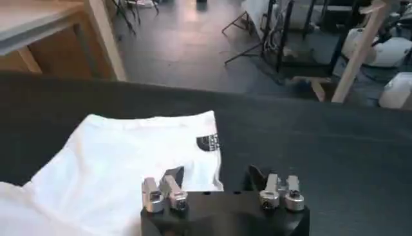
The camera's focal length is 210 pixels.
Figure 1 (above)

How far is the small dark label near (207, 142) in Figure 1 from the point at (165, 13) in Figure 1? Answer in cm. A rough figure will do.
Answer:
429
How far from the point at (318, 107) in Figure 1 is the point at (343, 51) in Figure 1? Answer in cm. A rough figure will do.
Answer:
246
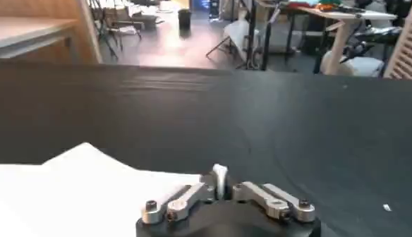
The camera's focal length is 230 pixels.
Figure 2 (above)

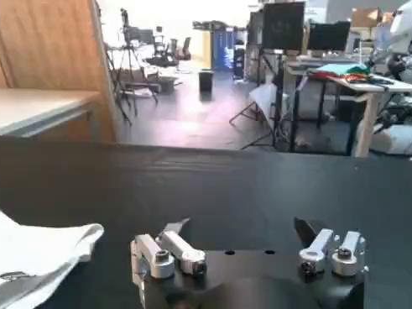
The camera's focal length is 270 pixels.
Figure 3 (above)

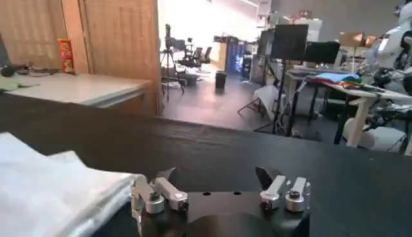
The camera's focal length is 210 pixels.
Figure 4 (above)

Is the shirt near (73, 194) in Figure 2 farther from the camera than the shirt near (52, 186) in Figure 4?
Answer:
No
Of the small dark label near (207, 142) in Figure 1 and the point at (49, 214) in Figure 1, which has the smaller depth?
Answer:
point at (49, 214) in Figure 1
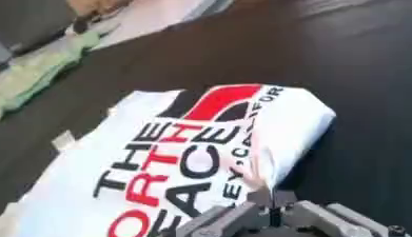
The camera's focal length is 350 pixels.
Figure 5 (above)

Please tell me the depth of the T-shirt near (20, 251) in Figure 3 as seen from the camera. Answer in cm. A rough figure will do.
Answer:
32
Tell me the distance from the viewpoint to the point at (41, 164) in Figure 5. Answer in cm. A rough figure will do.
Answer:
49
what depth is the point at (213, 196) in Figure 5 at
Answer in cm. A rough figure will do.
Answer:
24
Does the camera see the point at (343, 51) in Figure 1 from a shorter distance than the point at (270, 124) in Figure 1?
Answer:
No
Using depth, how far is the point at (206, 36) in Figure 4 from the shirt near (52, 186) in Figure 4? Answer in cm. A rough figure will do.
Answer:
634
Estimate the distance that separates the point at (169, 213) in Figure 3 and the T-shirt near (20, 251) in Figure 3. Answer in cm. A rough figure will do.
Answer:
18
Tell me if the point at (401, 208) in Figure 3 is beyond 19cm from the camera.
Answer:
Yes
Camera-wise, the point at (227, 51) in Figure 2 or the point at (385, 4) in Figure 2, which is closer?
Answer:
point at (385, 4) in Figure 2
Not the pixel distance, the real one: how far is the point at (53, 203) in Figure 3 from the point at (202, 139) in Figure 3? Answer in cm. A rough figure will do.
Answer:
272
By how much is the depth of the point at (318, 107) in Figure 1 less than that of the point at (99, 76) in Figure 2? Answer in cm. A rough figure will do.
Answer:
14
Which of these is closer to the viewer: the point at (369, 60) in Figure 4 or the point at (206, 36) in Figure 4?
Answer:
point at (369, 60) in Figure 4
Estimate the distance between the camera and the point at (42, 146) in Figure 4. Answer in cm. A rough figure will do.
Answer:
46
